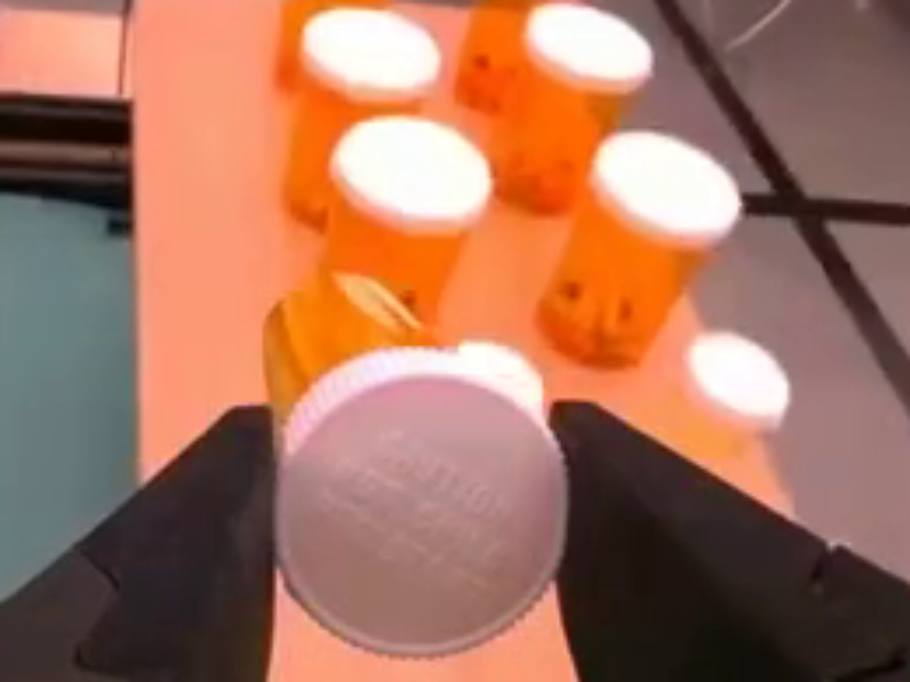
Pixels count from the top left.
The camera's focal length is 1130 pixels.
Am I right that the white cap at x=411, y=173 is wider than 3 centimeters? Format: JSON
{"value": true}
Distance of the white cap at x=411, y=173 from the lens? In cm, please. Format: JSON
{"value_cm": 33}
